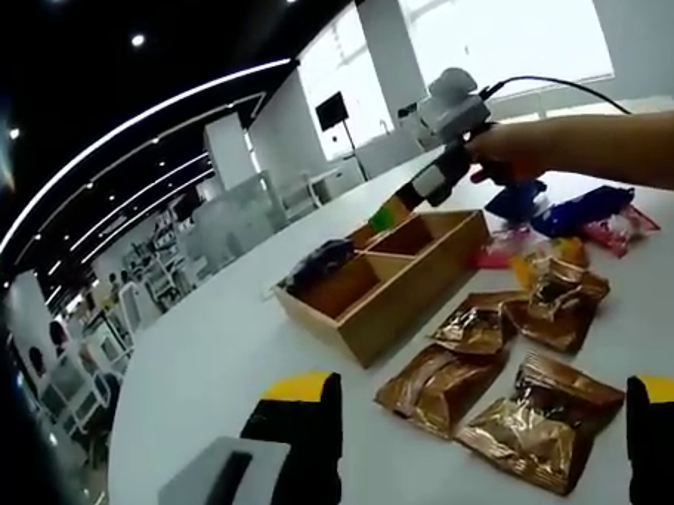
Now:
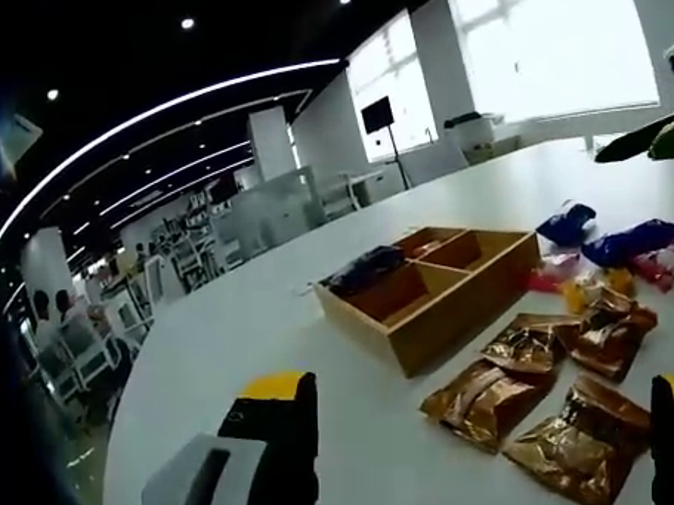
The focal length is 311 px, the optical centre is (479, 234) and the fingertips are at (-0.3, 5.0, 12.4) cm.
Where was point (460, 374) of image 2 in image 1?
[411, 361]
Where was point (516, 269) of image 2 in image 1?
[465, 249]
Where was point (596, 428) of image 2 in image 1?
[549, 407]
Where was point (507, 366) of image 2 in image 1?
[457, 349]
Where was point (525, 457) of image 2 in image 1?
[478, 441]
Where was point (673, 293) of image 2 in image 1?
[628, 258]
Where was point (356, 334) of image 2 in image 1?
[318, 331]
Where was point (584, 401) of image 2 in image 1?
[537, 380]
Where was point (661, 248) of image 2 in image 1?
[612, 214]
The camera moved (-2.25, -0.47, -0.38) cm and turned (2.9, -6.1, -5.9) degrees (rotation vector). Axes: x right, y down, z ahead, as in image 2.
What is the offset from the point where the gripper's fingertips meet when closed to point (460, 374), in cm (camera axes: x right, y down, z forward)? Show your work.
In image 1: (411, 361)
Lens distortion: too large to triangulate
Estimated depth ~ 20.9 cm
Right of the camera ~ -1.4 cm
Down from the camera ~ 10.1 cm
Offset = (right, down, depth) - fingertips = (-1.4, 10.1, 20.9) - (-0.3, 5.0, 12.4) = (-1.1, 5.1, 8.5) cm
Between the fingers? no
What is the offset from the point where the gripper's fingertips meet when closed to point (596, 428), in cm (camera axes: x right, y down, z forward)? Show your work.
In image 1: (549, 407)
Lens distortion: too large to triangulate
Estimated depth ~ 13.6 cm
Right of the camera ~ 6.3 cm
Down from the camera ~ 10.6 cm
Offset = (right, down, depth) - fingertips = (6.3, 10.6, 13.6) - (-0.3, 5.0, 12.4) = (6.6, 5.6, 1.2) cm
Between the fingers? no
